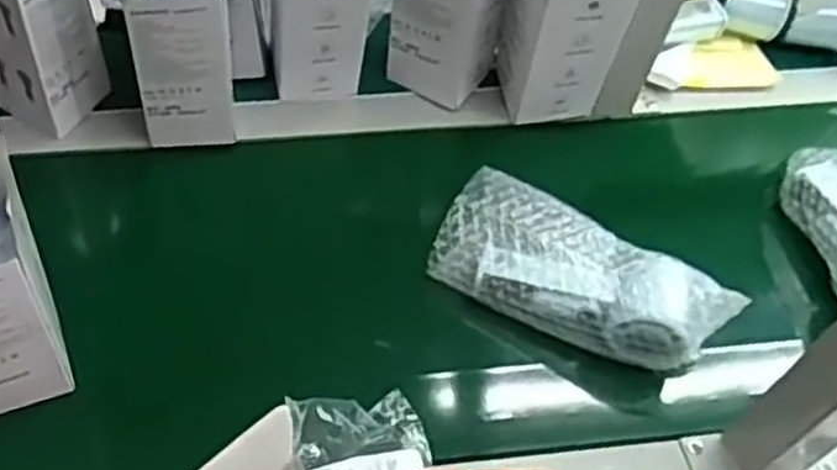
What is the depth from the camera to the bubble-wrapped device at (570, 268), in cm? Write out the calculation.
Opposite edges: (446, 214), (705, 343)
True size across the line of sight ≈ 21.3 cm
Size in pixels = √((705 - 446)² + (343 - 214)²) = 289 px
Focal length ≈ 880 px
Distance from the camera = focal length · true size / size in pixels = 880 · 21.3 / 289 = 64.9 cm
